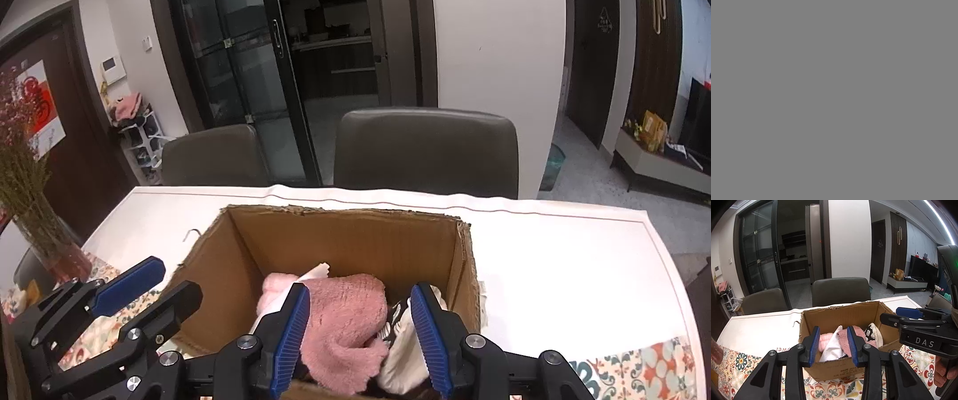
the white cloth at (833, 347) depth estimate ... 23 cm.
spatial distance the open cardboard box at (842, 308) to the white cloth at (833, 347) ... 11 cm.
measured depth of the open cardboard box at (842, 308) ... 25 cm.
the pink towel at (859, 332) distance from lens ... 27 cm.
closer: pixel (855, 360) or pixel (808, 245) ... Pixel (855, 360).
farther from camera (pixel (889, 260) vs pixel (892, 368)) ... Pixel (889, 260).
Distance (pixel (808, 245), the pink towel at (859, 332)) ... 142 cm.
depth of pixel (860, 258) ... 117 cm.
